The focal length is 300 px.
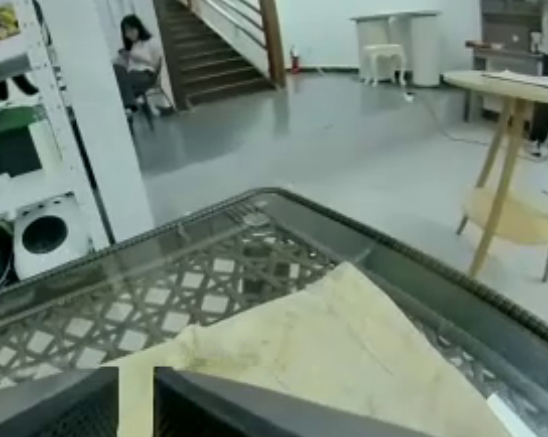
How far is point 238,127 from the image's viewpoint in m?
2.709

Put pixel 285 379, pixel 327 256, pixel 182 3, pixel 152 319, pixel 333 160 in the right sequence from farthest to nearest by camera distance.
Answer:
pixel 182 3
pixel 333 160
pixel 327 256
pixel 152 319
pixel 285 379

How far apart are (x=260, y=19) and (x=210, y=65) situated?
2.826 ft

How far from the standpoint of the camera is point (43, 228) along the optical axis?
889 mm

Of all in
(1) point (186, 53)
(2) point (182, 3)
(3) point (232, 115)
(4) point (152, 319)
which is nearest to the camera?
(4) point (152, 319)

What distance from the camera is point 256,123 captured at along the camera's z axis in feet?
9.082

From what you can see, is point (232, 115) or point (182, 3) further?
point (182, 3)

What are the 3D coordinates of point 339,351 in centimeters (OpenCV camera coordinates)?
(4.9, 8.9, 21.4)

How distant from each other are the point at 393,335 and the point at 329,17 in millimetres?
4584

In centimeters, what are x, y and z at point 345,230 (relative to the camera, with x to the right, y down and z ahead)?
(8.2, 1.3, 37.1)

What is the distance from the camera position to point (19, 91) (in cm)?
98.3

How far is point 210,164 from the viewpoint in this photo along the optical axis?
6.902 ft

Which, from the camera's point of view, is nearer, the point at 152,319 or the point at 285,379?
the point at 285,379

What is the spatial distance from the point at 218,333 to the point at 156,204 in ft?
5.352

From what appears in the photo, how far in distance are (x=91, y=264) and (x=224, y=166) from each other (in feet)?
5.981

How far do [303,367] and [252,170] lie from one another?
1888mm

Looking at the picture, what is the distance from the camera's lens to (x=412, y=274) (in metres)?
0.303

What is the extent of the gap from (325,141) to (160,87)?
179.2cm

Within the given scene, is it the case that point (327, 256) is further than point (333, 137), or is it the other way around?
point (333, 137)

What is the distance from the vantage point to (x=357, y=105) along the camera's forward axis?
305.5cm

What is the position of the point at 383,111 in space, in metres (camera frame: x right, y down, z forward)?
(1.042, -0.947, 2.905)

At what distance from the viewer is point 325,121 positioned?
275.1cm

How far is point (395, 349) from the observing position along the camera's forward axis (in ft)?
0.708
